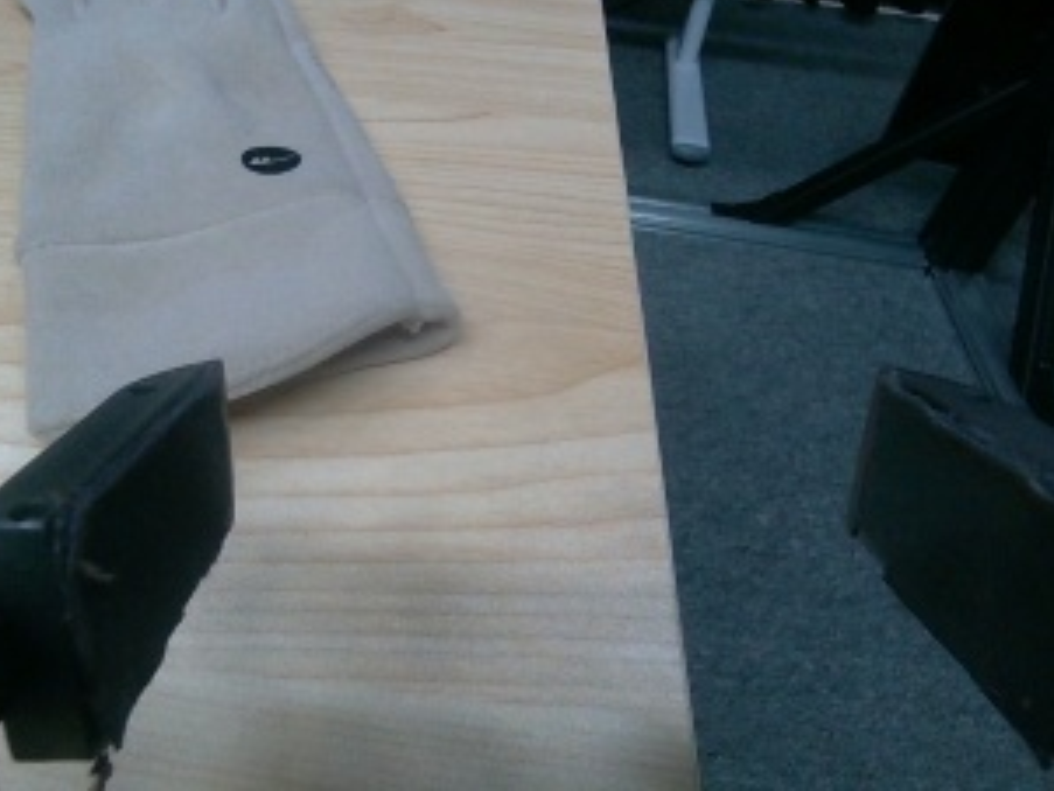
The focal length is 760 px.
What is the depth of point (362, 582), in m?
0.129
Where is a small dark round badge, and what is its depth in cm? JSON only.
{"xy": [267, 159], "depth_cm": 19.3}
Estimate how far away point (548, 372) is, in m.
0.166
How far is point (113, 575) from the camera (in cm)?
6.8
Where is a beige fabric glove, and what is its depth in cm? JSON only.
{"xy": [222, 243], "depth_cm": 17.0}
